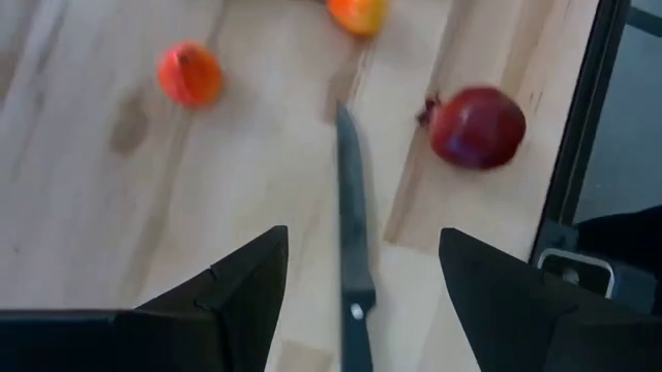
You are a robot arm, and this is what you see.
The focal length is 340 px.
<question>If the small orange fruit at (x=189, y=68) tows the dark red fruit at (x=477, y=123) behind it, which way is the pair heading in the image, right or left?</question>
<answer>left</answer>
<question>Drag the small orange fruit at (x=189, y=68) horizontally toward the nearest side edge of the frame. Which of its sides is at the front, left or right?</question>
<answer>left</answer>
